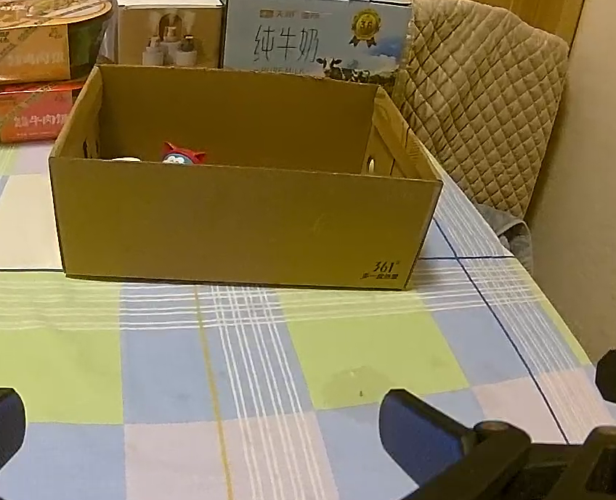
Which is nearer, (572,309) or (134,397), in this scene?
(134,397)

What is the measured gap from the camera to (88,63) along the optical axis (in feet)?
1.989

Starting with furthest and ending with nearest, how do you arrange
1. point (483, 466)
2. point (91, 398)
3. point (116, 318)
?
1. point (116, 318)
2. point (91, 398)
3. point (483, 466)

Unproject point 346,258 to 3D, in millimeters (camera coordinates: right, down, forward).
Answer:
(36, 8, 498)

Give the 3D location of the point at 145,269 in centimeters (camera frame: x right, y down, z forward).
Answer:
(-14.7, 1.8, 47.6)

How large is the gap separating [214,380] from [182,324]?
0.066m

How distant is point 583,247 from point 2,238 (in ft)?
3.487

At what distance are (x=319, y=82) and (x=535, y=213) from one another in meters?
0.793

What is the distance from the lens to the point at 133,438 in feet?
1.165

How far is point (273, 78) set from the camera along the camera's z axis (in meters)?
0.590

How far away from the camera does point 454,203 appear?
0.693 m

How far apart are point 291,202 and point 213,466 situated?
0.218 m

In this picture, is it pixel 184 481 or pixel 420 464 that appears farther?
pixel 184 481

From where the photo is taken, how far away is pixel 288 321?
48.0cm

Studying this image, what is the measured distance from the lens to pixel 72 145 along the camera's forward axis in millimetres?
445

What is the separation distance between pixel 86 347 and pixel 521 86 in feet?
2.965

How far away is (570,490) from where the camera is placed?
0.231 feet

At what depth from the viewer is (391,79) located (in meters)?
0.783

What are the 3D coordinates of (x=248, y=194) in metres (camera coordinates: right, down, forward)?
(-0.048, -0.045, 0.436)

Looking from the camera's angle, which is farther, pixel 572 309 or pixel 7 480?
pixel 572 309

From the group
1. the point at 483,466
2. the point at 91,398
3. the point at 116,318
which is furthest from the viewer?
the point at 116,318

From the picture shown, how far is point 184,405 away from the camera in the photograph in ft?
1.272

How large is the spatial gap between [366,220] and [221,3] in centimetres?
36.1
